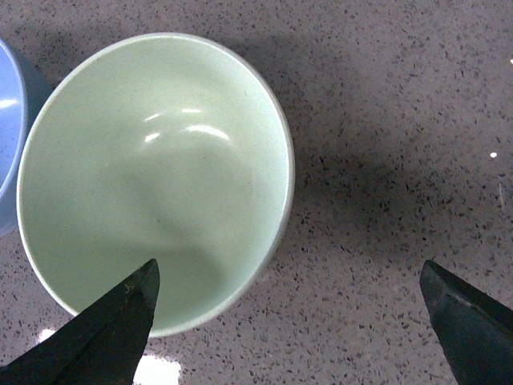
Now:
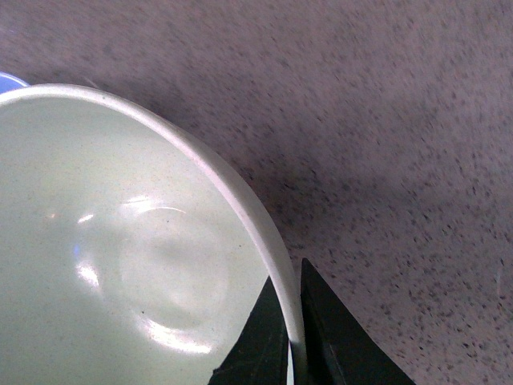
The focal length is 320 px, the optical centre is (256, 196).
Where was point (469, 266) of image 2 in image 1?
[466, 149]
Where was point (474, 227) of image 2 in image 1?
[467, 108]
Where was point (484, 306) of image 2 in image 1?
[486, 187]
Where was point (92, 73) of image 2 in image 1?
[54, 26]
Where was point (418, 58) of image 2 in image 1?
out of view
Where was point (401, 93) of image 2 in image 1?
out of view
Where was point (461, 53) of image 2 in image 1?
out of view
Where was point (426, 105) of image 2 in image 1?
out of view
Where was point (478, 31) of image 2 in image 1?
out of view
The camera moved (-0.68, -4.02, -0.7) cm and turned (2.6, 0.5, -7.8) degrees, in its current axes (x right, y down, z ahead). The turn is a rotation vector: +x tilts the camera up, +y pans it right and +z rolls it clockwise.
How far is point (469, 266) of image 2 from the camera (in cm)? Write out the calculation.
Same point in image 1: (466, 149)
Lens distortion: small
Corrected for the turn = (466, 149) rotated by (-2.6, -0.5, 7.8) degrees = (465, 192)
Shift in y = 192 - 266 = -74 px
Pixels from centre = 192 - 196 = -4 px
Depth = (focal length * move down - pixels from centre * move ahead) / shift = (320 * (-4.02) - (-4) * (-0.7)) / (-74) = (-1286.4 - 2.8) / (-74) = -1289.2 / (-74) = 17.4 cm
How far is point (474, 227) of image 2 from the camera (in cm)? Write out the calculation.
Same point in image 1: (467, 108)
Lens distortion: small
Corrected for the turn = (467, 108) rotated by (-2.6, -0.5, 7.8) degrees = (470, 153)
Shift in y = 153 - 227 = -74 px
Pixels from centre = 153 - 196 = -43 px
Depth = (focal length * move down - pixels from centre * move ahead) / shift = (320 * (-4.02) - (-43) * (-0.7)) / (-74) = (-1286.4 - 30.1) / (-74) = -1316.5 / (-74) = 17.8 cm
